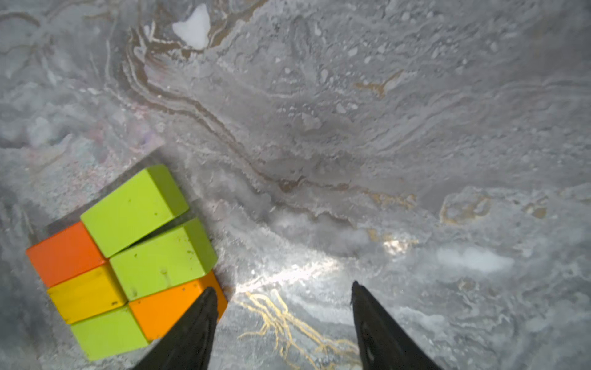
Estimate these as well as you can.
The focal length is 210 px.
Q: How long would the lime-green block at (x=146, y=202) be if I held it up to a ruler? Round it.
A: Around 6 centimetres.
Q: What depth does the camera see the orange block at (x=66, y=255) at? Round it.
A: Around 13 centimetres.
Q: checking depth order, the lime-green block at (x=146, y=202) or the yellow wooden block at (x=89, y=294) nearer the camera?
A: The lime-green block.
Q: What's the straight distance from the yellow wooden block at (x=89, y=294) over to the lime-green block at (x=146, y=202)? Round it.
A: Around 8 centimetres.
